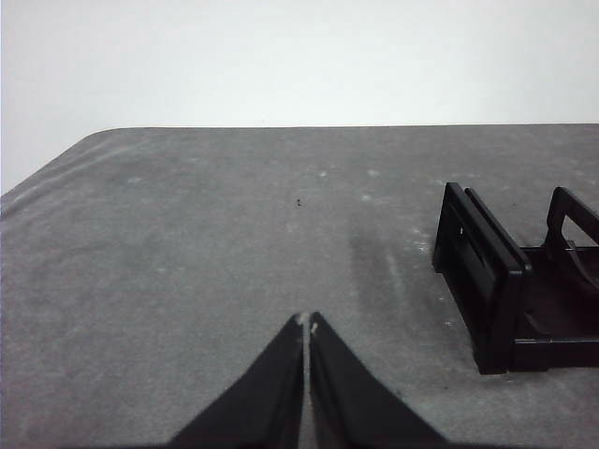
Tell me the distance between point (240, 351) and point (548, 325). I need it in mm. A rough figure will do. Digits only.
215

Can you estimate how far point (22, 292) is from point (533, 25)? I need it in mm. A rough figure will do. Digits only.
729

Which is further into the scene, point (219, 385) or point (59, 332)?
point (59, 332)

